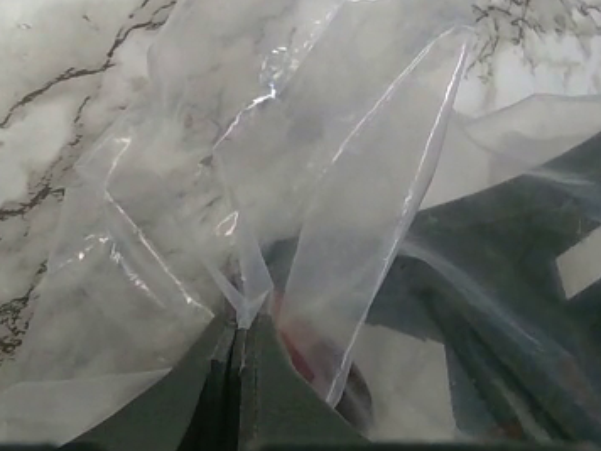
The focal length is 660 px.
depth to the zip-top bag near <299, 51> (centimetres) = 22.9
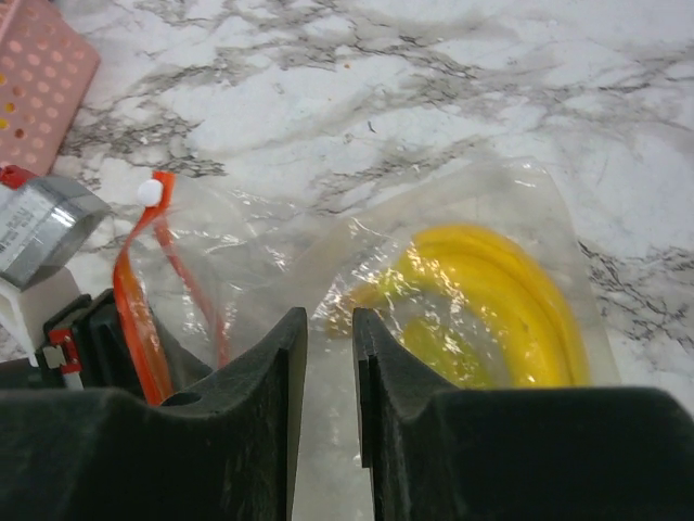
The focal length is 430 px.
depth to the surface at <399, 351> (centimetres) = 10.1
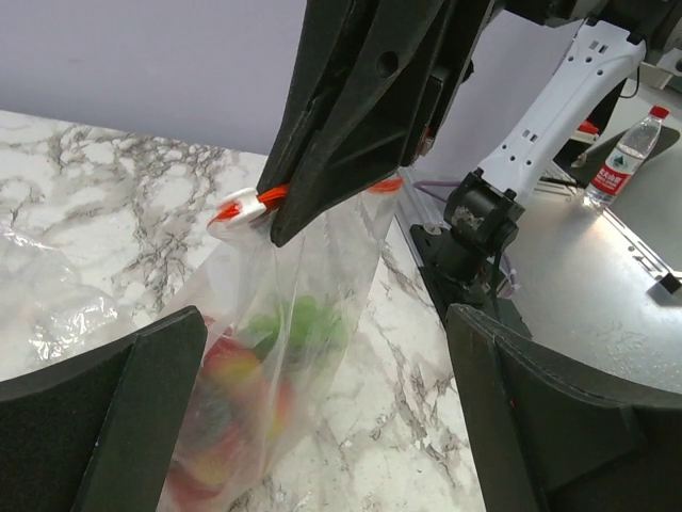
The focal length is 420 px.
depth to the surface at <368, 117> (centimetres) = 18.7
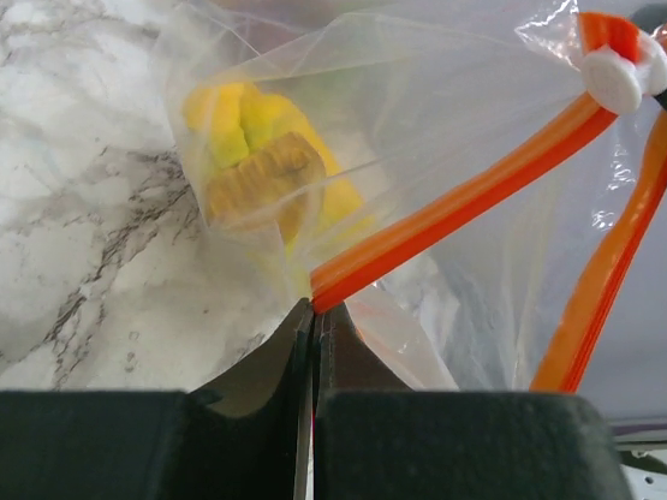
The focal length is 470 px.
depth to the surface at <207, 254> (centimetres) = 33.1
